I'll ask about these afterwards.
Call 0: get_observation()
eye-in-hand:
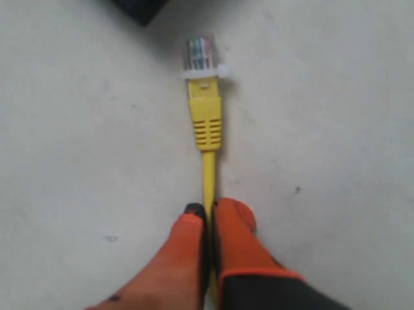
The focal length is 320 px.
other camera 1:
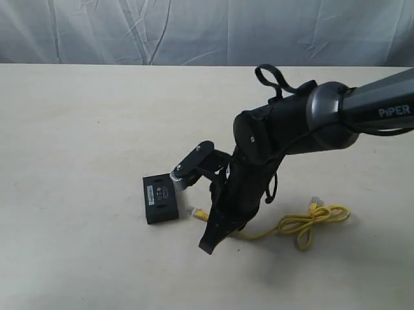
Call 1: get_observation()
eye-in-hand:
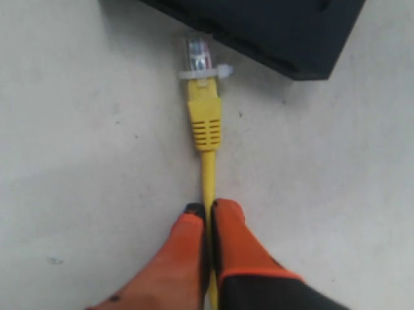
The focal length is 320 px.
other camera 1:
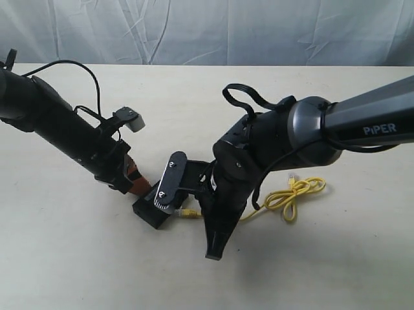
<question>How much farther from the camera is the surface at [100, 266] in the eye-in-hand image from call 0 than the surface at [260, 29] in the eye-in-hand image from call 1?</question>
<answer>1.5 inches.</answer>
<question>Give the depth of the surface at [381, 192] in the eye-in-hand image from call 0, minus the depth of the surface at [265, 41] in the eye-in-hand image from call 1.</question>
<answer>1.1 inches.</answer>
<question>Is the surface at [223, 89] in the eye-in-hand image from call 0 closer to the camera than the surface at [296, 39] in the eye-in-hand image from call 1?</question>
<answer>No.</answer>
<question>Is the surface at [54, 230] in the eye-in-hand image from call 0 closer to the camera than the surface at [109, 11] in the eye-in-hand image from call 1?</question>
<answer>No.</answer>
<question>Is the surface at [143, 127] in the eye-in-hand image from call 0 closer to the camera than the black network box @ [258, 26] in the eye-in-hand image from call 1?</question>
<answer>No.</answer>
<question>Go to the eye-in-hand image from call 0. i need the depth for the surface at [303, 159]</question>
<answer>4.9 inches.</answer>
